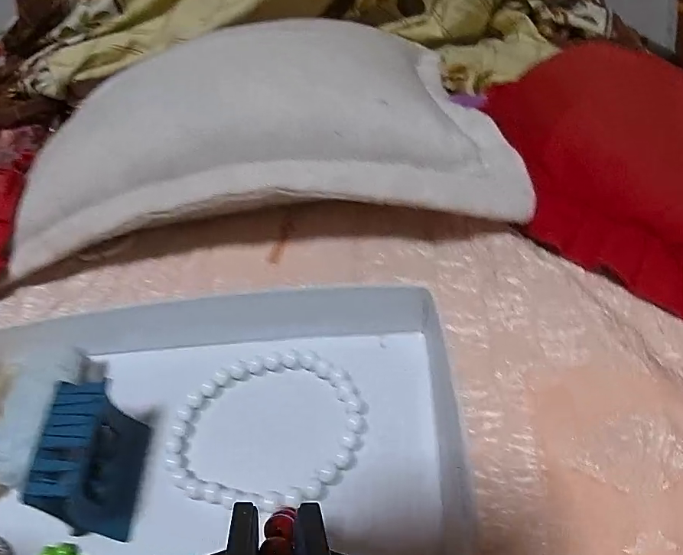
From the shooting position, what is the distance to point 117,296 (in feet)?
0.998

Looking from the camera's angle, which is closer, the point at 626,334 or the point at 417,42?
the point at 626,334

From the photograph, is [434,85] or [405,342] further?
[434,85]

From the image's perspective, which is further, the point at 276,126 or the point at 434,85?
the point at 434,85

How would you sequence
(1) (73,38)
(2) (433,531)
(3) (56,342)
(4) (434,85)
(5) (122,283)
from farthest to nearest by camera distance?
(1) (73,38), (4) (434,85), (5) (122,283), (3) (56,342), (2) (433,531)

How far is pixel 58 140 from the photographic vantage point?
0.340 m

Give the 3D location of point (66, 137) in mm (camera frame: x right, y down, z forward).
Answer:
(-216, -130, 333)

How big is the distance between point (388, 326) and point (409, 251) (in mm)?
72

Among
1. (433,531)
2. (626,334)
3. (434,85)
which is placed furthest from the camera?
(434,85)

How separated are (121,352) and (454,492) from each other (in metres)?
0.204

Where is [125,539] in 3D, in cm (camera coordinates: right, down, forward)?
(-9.6, 11.4, 17.0)

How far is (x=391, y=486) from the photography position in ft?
0.610

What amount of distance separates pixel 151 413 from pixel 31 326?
0.351 ft

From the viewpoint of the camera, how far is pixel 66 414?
0.172m

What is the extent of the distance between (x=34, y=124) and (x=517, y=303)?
0.803 m

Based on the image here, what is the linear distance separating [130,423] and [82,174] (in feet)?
0.650

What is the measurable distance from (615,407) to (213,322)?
213 mm

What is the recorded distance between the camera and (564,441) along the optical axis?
19.1cm

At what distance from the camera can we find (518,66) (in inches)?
26.50

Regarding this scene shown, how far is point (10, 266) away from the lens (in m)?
0.309

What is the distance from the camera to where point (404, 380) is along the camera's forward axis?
0.744 feet

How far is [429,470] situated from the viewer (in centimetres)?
19.0

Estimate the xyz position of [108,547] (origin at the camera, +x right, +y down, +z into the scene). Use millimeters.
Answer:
(-104, 119, 168)
